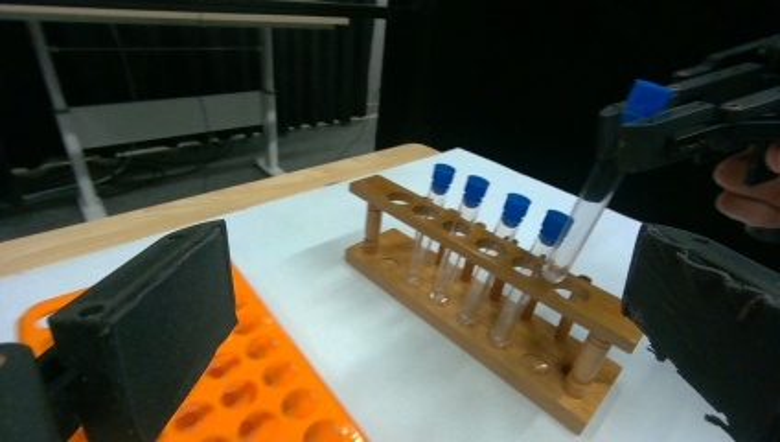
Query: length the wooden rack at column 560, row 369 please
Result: It measures roughly 252mm.
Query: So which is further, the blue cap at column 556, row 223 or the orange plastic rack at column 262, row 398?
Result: The blue cap is the more distant one.
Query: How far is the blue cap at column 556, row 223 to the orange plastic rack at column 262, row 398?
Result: Approximately 196mm.
